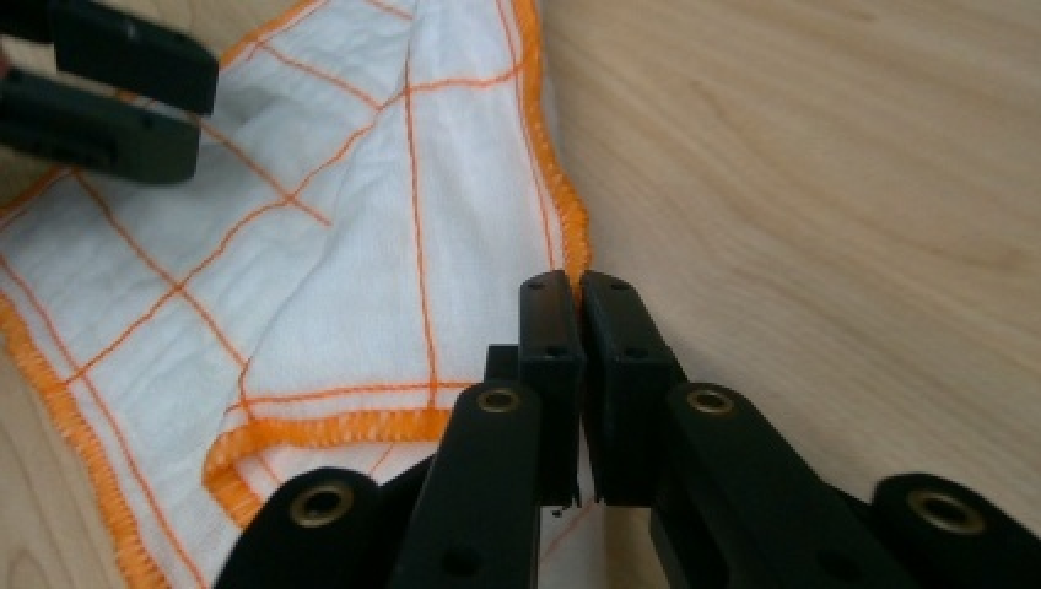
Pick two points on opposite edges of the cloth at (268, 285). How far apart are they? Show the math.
Real size ≈ 16.0 cm
Endpoints: (49, 414), (543, 124)
Size in pixels = sqrt((543 - 49)^2 + (414 - 124)^2) = 573 px
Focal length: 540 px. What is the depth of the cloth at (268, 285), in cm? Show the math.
Depth = focal length * real size / size in pixels = 540 * 16.0 / 573 = 15.1 cm
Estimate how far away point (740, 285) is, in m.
0.135
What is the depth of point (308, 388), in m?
0.114
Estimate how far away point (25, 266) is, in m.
0.176
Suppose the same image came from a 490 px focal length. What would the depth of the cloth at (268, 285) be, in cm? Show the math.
Depth = focal length * real size / size in pixels = 490 * 16.0 / 573 = 13.7 cm
